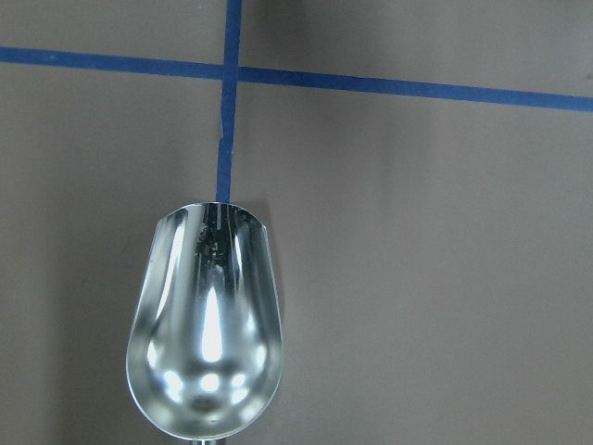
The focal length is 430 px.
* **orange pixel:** no orange visible
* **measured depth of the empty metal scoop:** 27.8 cm
